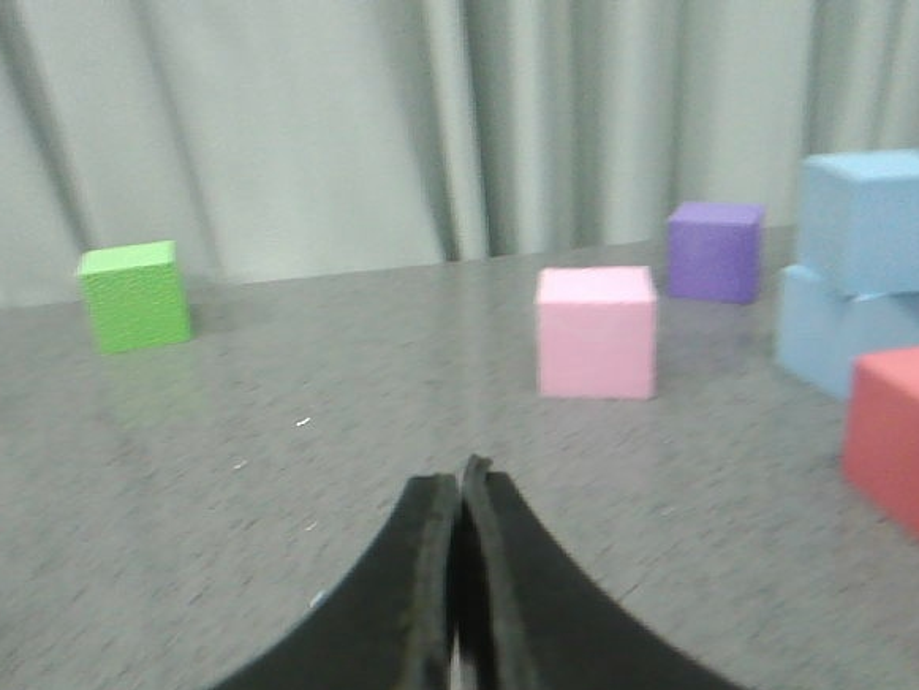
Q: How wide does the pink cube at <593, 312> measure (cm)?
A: 6.2 centimetres
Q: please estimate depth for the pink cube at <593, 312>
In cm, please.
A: 41.9 centimetres
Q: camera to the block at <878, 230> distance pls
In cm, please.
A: 37.8 centimetres
